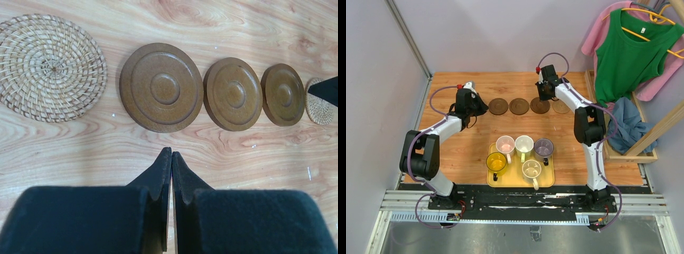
The depth of the point at (306, 9) minus the depth of the woven tan coaster located at (51, 68) comes out to 21.8 cm.
Measured point to point, the woven tan coaster located at (51, 68) and the point at (274, 141) are 34.0 cm apart.
The front-to-back separation from the point at (108, 129) back to the point at (274, 141) is 12.2 cm.
